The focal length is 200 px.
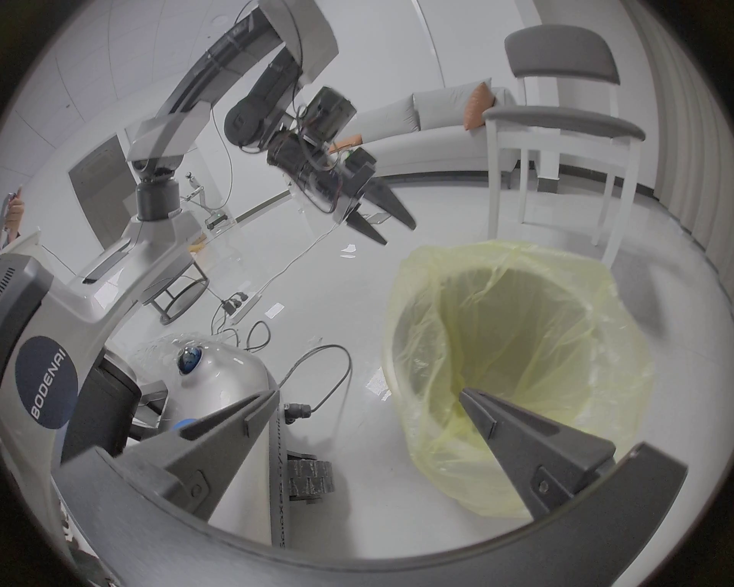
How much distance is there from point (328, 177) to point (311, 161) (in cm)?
2.9

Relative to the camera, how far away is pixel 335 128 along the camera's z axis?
0.195 m

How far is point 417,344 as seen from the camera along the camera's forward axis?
18.0 centimetres

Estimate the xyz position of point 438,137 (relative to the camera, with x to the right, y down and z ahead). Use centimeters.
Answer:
(48.0, -103.3, 105.0)

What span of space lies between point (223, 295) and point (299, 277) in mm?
523

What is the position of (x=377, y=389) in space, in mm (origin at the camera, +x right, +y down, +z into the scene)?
(25, 203, 396)

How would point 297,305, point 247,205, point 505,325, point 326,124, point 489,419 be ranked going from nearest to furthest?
point 489,419 → point 326,124 → point 505,325 → point 297,305 → point 247,205

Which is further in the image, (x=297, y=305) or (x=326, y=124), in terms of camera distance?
(x=297, y=305)

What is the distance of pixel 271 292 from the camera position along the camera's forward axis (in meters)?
0.815

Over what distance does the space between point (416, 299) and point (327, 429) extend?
33.7 cm

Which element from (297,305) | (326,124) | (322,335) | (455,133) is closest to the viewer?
(326,124)

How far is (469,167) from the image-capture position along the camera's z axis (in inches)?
42.61

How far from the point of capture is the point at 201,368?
0.198 metres

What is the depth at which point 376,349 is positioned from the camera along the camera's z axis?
47.5cm

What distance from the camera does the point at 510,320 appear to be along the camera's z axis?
217mm

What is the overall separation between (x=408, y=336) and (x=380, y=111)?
2.269 metres

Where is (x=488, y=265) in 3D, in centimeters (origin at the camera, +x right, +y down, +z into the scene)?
(14.9, -3.5, 21.6)

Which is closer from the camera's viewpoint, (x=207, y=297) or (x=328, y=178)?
(x=328, y=178)

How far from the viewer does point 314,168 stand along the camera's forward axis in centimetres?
21.2

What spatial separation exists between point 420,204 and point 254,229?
1806mm

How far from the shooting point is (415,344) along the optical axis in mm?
181

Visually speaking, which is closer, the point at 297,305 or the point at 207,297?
the point at 297,305

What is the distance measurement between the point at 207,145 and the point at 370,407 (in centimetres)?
434.4
